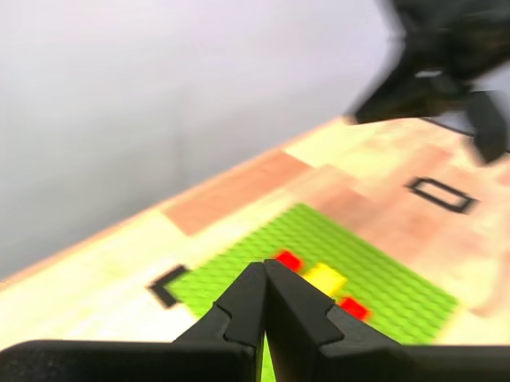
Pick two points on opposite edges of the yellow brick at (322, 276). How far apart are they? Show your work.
Real size ≈ 4.1 cm
Edges: (311, 268), (339, 289)
Apparent size = sqrt((339 - 311)^2 + (289 - 268)^2) = 35 px
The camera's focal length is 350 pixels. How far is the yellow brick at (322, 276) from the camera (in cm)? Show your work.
Distance = focal length * real size / apparent size = 350 * 4.1 / 35 = 41.0 cm
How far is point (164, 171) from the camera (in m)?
1.18
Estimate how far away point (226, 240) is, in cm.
49.0
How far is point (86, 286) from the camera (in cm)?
42.6
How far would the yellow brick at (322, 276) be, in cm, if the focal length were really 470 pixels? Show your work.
Distance = focal length * real size / apparent size = 470 * 4.1 / 35 = 55.1 cm
